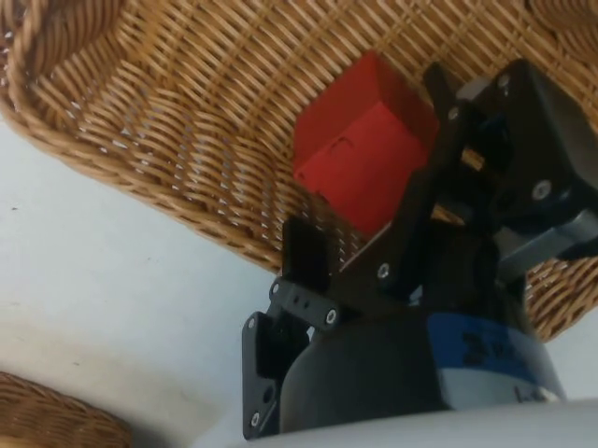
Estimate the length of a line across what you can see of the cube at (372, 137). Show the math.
Physical size ≈ 6.3 cm
Edges: (321, 194), (414, 92)
Size in the image = √((414 − 321)² + (194 − 92)²) = 138 px
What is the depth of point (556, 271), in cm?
30.3
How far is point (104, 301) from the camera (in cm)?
38.3
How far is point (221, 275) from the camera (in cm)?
36.9
